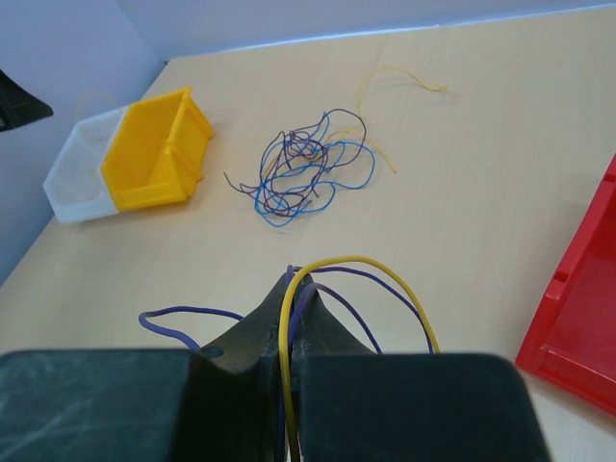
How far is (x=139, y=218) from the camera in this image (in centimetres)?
57.1

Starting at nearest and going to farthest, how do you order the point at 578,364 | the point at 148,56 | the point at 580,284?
1. the point at 578,364
2. the point at 580,284
3. the point at 148,56

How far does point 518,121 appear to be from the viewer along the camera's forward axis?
41.7 cm

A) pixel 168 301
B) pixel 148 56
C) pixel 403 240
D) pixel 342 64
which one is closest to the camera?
pixel 403 240

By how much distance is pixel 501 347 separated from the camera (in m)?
0.309

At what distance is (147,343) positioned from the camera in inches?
17.44

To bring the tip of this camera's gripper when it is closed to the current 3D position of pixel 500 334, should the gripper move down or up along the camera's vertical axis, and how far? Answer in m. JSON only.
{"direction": "down", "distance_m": 0.065}

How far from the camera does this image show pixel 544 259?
0.333m

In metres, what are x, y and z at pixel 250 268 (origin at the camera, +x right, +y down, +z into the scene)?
(-0.069, 0.041, 0.447)

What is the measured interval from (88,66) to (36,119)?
31.4 centimetres

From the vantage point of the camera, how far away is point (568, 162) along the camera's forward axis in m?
0.372

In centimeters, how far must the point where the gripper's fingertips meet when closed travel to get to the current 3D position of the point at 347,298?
24.2

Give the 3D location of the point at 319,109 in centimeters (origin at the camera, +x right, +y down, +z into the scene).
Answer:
(1.3, -18.1, 55.4)

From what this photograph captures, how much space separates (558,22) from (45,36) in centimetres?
80.7

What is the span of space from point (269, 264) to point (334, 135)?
0.656 feet

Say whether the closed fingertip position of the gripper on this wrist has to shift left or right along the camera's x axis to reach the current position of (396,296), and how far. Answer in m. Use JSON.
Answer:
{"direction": "right", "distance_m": 0.087}

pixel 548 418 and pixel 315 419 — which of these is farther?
pixel 548 418

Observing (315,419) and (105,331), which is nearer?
(315,419)

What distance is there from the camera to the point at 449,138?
0.440 metres

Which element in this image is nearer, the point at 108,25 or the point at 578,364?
the point at 578,364

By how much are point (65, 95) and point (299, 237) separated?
22.92 inches

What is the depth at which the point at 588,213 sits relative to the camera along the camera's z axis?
26.4cm

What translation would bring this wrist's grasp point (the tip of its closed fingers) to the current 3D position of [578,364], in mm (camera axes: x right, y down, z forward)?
(179, 66, 94)

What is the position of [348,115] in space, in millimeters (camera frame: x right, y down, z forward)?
(54, -162, 524)

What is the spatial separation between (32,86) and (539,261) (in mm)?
812

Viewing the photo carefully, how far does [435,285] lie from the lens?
0.357m

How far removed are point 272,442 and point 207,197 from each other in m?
0.499
